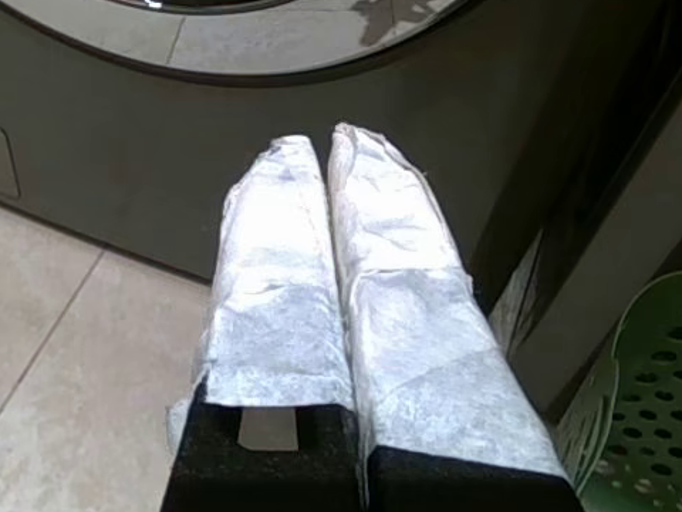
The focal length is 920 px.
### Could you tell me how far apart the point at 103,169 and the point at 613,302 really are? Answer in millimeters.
It comes to 451 mm.

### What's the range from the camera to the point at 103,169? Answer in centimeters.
It's about 81.7 cm away.

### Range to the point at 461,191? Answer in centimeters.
Close to 70.6 cm.

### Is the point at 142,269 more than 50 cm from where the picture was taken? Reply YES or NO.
YES.

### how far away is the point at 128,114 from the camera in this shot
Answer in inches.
Around 29.2 in.

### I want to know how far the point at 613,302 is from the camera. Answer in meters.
About 0.734 m.

